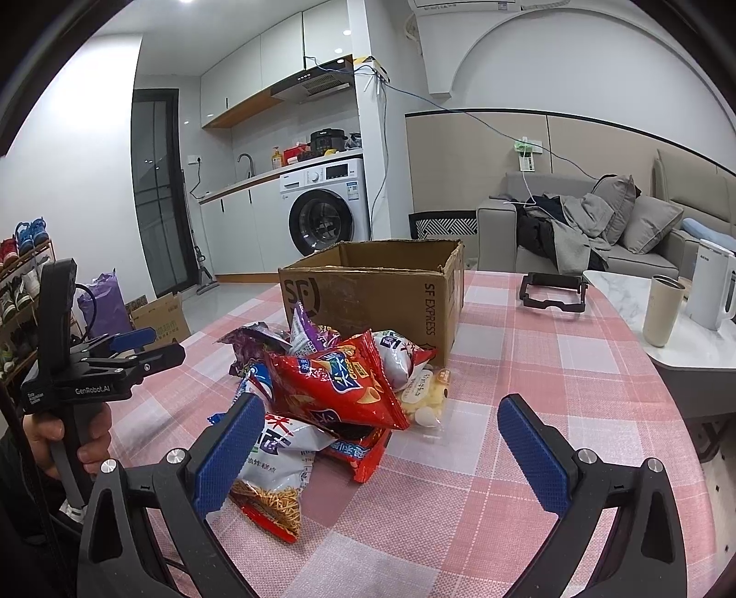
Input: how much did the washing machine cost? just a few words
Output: can't tell from the photo
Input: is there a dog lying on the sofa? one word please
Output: no
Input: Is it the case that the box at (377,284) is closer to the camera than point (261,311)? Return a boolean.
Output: True
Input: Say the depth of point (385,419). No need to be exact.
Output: The depth is 17 cm.
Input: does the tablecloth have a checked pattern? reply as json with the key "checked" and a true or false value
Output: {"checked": true}
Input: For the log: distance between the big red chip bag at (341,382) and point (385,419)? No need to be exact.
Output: Roughly 4 cm in a straight line.
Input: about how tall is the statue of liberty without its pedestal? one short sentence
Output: it's about 46 meters tall from its base to the torch.
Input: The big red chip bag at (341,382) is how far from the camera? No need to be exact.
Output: Its depth is about 17 cm.
